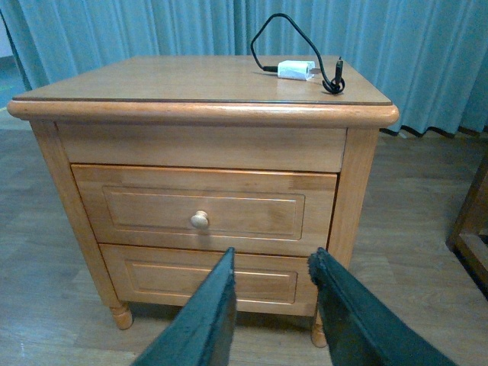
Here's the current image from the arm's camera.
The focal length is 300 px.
Is the round knob less than 44cm from where the fingers end? Yes or no? yes
How far forward must the end effector still travel before its fingertips draw level with the drawer seen at x=261, y=213 in cm? The drawer seen at x=261, y=213 is 27.7cm ahead.
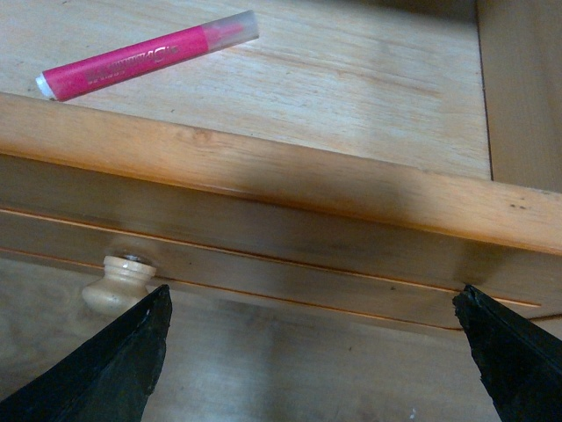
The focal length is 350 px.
Is the round knob less than 11cm from where the fingers end? Yes or no? yes
How far forward must the end effector still travel before its fingertips draw level with the pink marker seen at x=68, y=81 in cm? The pink marker is 10.6cm ahead.
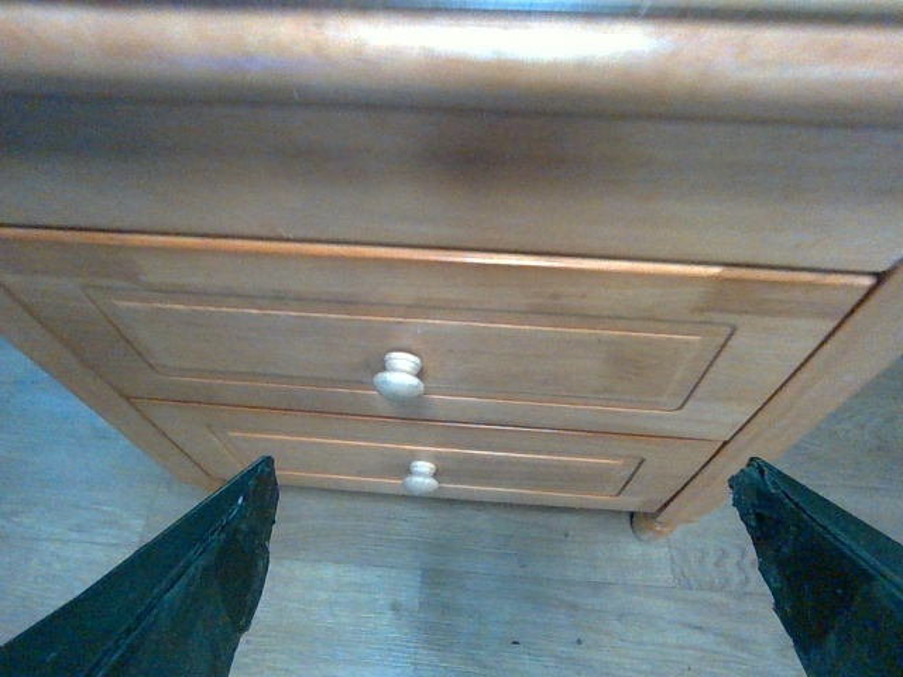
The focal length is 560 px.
Is the round knob seen at x=400, y=384 less than 40cm from where the fingers end? Yes or no? yes
How far forward must the end effector still travel before its fingertips draw level with the drawer seen at x=320, y=450 in cm? The drawer seen at x=320, y=450 is 22.5cm ahead.
